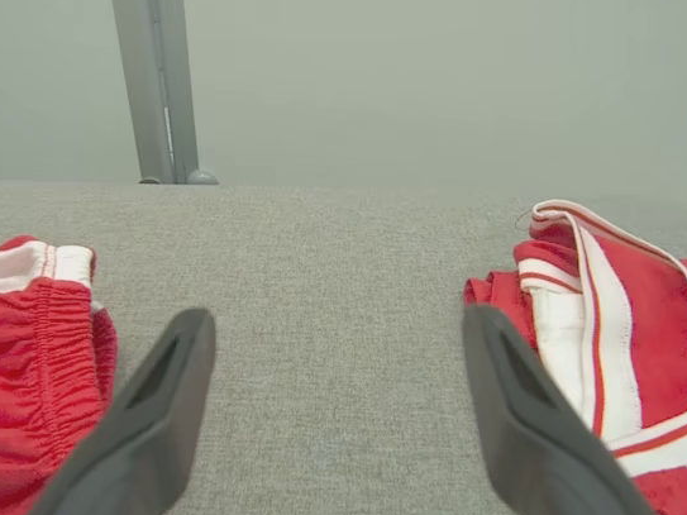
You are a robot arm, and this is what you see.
Of the two, point (442,468) and point (621,279), which one is farther back?
point (621,279)
Please determine whether point (13,371) is closer to the camera than point (572,184). True or false?
true
From the camera's viewpoint, is point (290,304) closer in than point (38,203)? True or false?
true
Depth to point (124,224), please.
371 mm
